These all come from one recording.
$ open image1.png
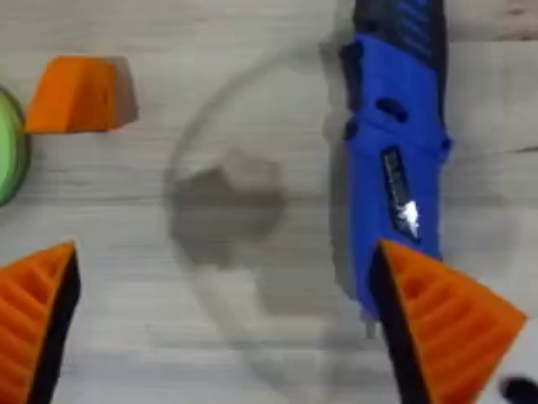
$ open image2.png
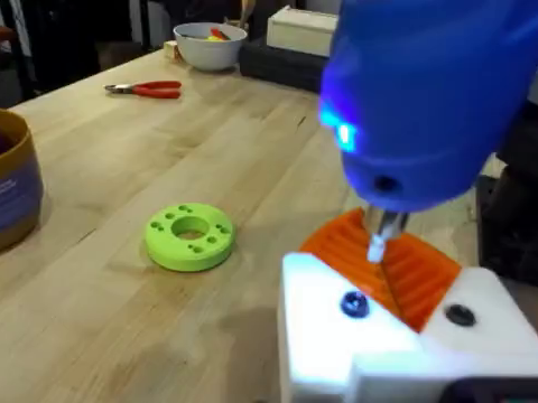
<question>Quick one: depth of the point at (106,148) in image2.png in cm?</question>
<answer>56.5 cm</answer>
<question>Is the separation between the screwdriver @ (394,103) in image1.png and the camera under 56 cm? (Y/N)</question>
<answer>Y</answer>
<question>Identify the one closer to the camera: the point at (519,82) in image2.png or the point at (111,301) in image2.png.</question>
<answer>the point at (519,82) in image2.png</answer>
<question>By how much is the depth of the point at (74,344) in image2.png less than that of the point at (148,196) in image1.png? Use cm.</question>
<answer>5.4 cm</answer>
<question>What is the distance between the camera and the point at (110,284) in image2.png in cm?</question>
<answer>36.5 cm</answer>
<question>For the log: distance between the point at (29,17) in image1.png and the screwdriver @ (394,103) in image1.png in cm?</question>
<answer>21.5 cm</answer>
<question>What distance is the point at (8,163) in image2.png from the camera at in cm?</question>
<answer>34.9 cm</answer>
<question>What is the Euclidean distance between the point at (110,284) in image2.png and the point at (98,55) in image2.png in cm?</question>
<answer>234.7 cm</answer>
